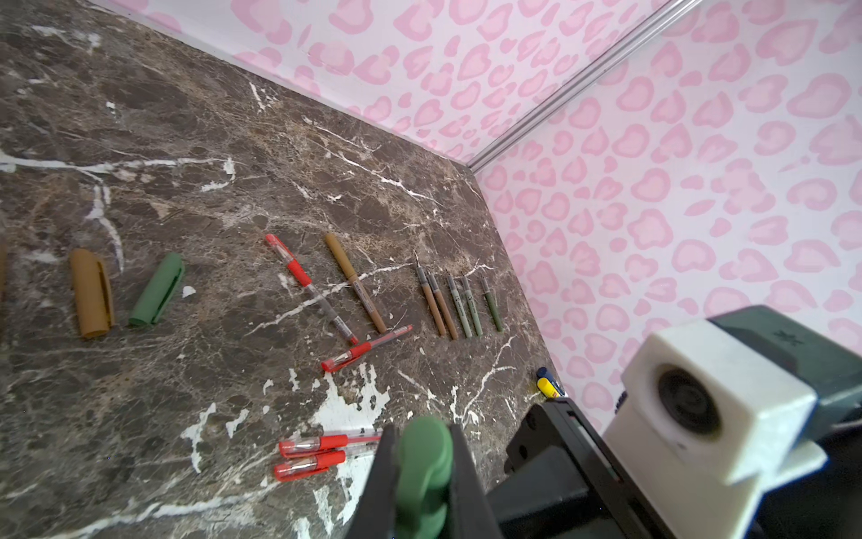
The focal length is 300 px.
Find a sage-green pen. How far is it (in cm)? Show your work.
Position in the image: (465, 283)
Opposite edges: (463, 276), (481, 335)
Span in pixels = sqrt((481 - 463)^2 + (335 - 276)^2) = 62 px
Real span: about 11.3 cm
Distance = focal length * real span / span in pixels = 300 * 11.3 / 62 = 54.7 cm
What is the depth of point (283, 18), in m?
0.403
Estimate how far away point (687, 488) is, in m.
0.104
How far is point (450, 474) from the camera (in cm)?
7.1
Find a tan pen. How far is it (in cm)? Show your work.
Position in the image: (330, 238)
Opposite edges: (327, 233), (384, 333)
Span in pixels = sqrt((384 - 327)^2 + (333 - 233)^2) = 115 px
Real span: about 13.9 cm
Distance = focal length * real span / span in pixels = 300 * 13.9 / 115 = 36.3 cm
